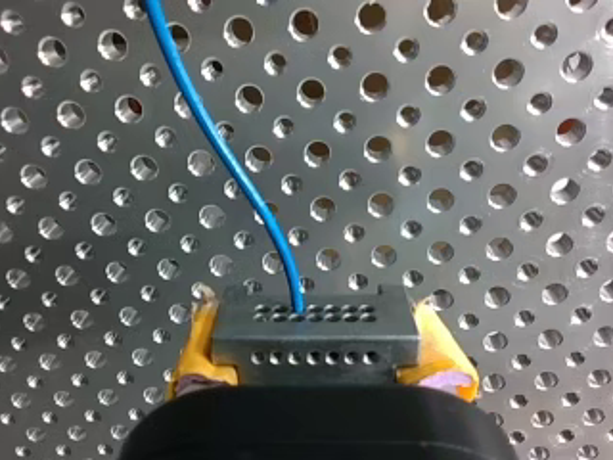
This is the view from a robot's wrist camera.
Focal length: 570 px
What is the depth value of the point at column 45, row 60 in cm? 18.6 centimetres
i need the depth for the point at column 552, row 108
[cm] 18.2 centimetres
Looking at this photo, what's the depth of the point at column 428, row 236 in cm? 20.4 centimetres
